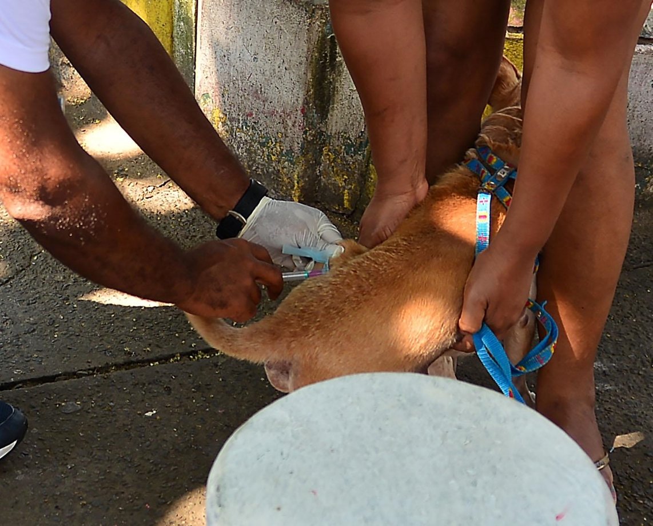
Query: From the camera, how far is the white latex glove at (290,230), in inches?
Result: That's 57.7in.
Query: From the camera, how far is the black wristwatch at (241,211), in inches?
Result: That's 59.0in.
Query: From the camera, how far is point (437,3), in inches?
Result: That's 54.2in.
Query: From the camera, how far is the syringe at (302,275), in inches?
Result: That's 54.0in.
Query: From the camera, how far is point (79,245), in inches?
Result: That's 46.4in.
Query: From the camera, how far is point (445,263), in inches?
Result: That's 51.0in.
